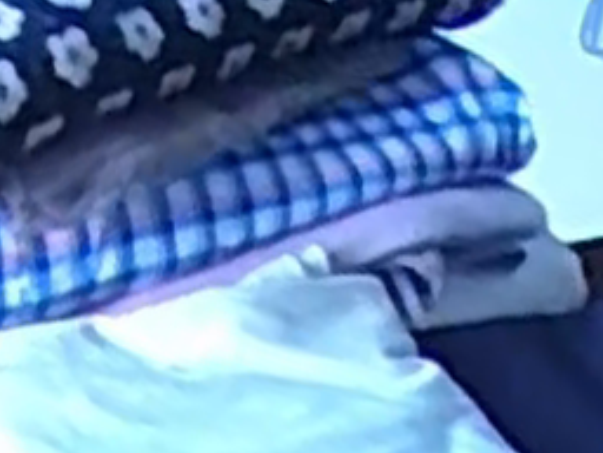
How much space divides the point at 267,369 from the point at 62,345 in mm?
76

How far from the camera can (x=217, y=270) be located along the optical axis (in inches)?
26.76

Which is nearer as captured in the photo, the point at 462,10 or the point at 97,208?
the point at 97,208

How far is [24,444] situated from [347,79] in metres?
0.225

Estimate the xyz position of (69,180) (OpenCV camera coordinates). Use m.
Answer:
(-0.081, -0.016, 0.628)

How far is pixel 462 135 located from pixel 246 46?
11.6 cm

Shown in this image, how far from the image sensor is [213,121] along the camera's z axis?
26.02 inches

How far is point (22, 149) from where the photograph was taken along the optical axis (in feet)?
2.034

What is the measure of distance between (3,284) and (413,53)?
8.86 inches

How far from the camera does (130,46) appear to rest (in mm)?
645

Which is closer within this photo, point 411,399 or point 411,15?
point 411,399

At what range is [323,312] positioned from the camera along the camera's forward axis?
682mm

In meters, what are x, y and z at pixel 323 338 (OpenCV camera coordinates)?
(0.008, 0.041, 0.672)

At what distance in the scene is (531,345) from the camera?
735 mm

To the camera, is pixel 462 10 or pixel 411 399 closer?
pixel 411 399

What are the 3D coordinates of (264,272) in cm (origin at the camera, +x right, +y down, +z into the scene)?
(-1.4, 1.7, 68.7)

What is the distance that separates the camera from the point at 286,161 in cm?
71.1

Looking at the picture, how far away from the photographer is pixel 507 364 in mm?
717

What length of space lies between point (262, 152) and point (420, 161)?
0.246 ft

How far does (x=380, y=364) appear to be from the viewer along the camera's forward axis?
26.14 inches

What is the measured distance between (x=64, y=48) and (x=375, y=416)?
0.550 ft
